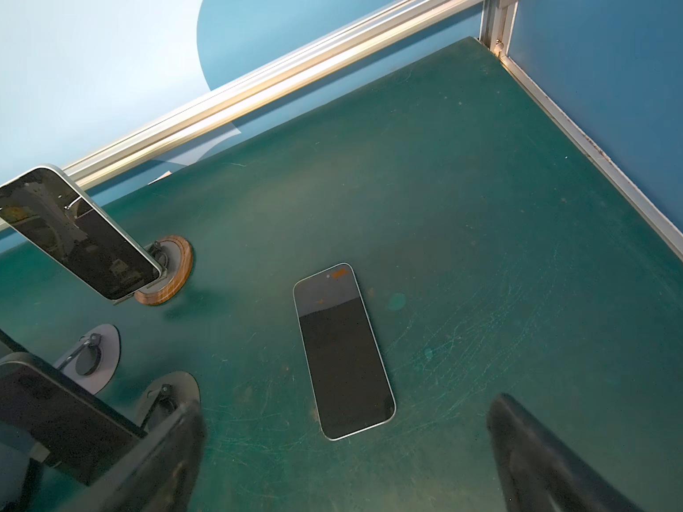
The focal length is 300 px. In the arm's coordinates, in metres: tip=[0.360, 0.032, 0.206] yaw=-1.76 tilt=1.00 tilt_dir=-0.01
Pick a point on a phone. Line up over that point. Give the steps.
Phone: at (354, 396)
Where the gripper would land: (398, 417)
Offset right in the picture ~ -0.038 m
Offset up in the picture ~ 0.016 m
Picture right, in the arm's axes = (cos(yaw), sin(yaw)) = (cos(-1.76), sin(-1.76)) = (-0.188, -0.982)
Picture up, in the arm's axes = (-sin(yaw), cos(yaw)) = (0.982, -0.188)
Move = offset right * picture right + offset up * picture up = -0.038 * (-0.188, -0.982) + 0.016 * (0.982, -0.188) = (0.023, 0.034) m
New position = tip + move = (0.360, 0.032) + (0.023, 0.034) = (0.383, 0.066) m
Length of the move = sqrt(0.023**2 + 0.034**2) = 0.041 m
Lined up before the move (within 0.02 m)? 0.041 >= 0.02, so no
